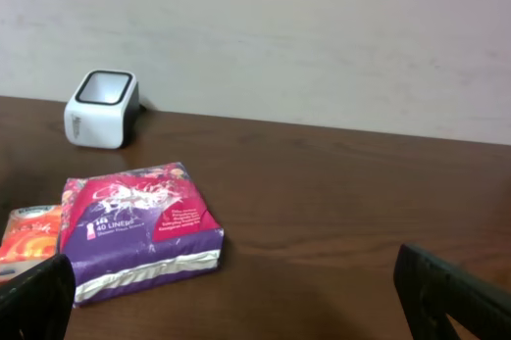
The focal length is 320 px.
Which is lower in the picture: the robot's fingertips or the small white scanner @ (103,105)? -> the robot's fingertips
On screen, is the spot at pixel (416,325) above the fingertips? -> no
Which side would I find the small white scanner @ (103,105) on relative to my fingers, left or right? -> left
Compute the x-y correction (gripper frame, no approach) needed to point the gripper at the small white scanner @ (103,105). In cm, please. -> 18.4 left / 4.5 down
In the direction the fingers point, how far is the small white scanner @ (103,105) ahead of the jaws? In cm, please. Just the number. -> 38.2
